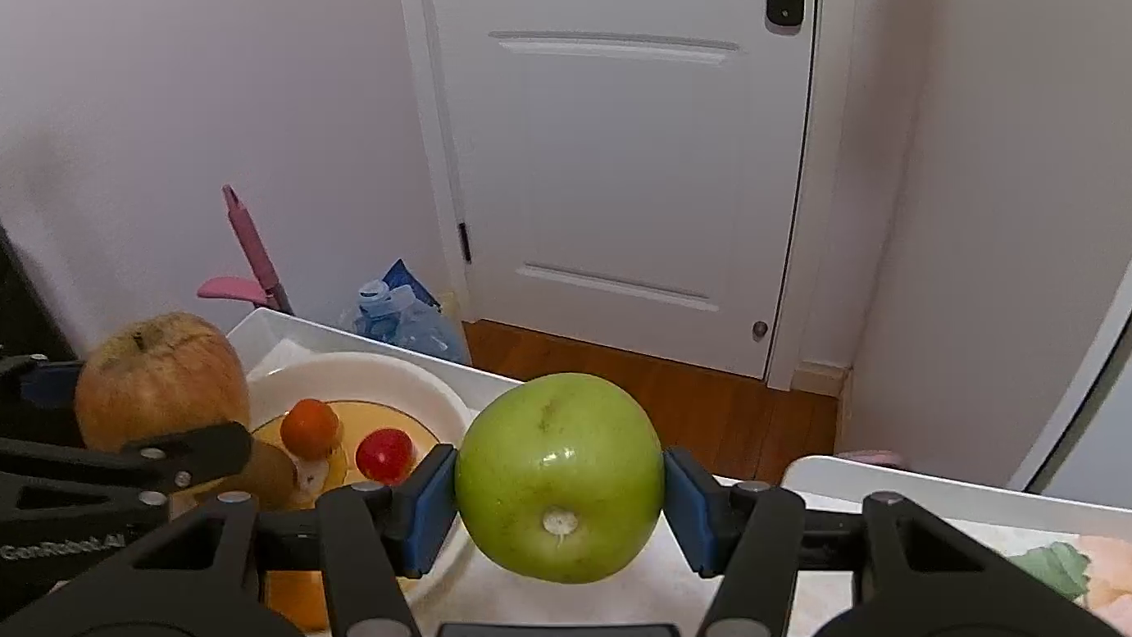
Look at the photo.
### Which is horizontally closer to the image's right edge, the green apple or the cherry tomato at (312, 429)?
The green apple.

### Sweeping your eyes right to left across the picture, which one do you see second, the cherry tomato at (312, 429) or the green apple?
The cherry tomato.

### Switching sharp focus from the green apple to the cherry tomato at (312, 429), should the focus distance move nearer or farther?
Farther.

